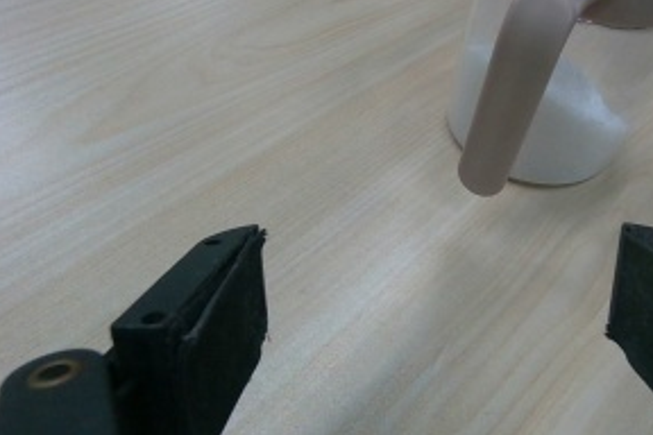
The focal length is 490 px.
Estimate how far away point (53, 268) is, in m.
0.162
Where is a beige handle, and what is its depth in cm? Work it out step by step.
Location: (543, 10)
Endpoints: (486, 76), (540, 100)
Apparent span = √((540 - 486)² + (100 - 76)²) = 59 px
Actual span ≈ 1.7 cm
Depth = focal length × actual span / apparent span = 490 × 1.7 / 59 = 14.1 cm
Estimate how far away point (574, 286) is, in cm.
18.2
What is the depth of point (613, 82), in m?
0.172
